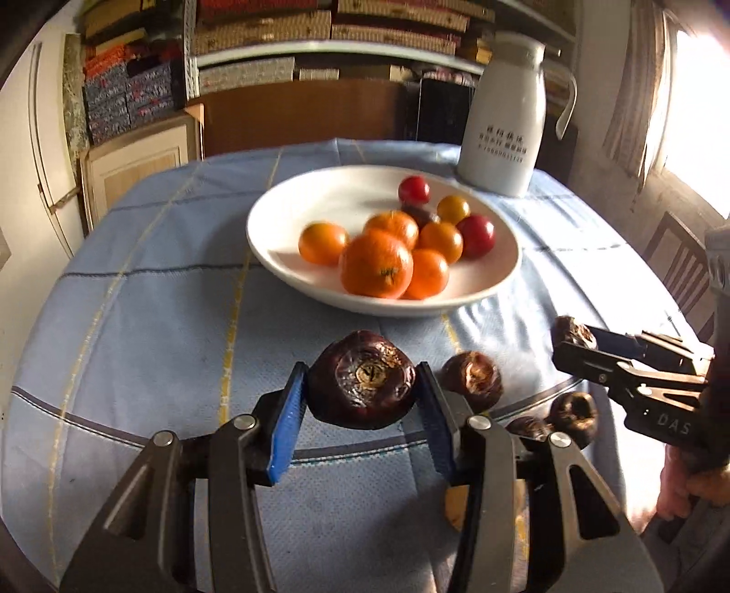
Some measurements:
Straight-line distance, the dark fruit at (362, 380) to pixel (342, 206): 25.0 centimetres.
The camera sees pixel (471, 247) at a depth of 23.7 centimetres.
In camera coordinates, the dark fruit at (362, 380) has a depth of 10.7 centimetres.
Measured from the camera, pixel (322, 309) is 20.8 centimetres away.
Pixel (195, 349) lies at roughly 17.4 centimetres from the camera.
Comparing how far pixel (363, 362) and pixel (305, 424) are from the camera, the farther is pixel (305, 424).
